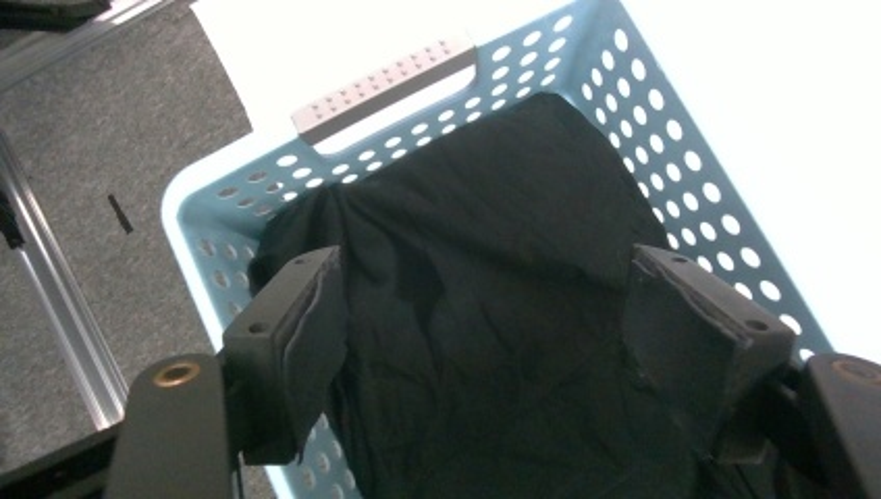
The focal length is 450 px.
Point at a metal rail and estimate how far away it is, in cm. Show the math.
Position in the image: (65, 302)
Endpoints: (37, 288), (70, 272)
Size in the image = sqrt((70 - 37)**2 + (288 - 272)**2) = 37 px
True size ~ 7.3 cm
Depth = focal length * true size / size in the image = 450 * 7.3 / 37 = 88.8 cm
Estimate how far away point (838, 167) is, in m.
0.252
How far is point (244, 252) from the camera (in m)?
0.216
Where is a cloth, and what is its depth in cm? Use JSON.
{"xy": [499, 188], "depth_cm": 23.1}
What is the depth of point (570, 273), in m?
0.226
